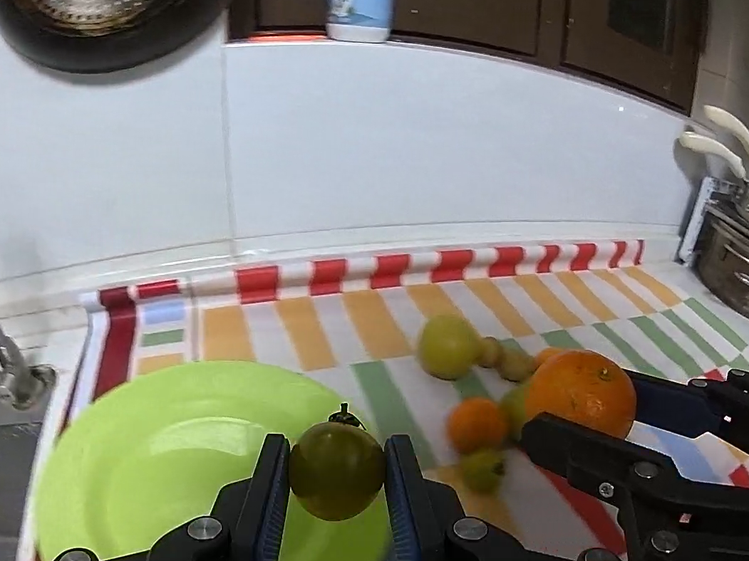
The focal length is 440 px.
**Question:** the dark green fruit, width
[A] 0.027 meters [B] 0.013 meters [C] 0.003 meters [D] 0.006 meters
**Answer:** A

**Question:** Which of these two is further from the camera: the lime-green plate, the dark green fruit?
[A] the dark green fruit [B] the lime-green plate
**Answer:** B

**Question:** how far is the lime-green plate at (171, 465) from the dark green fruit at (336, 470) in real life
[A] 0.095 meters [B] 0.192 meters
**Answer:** B

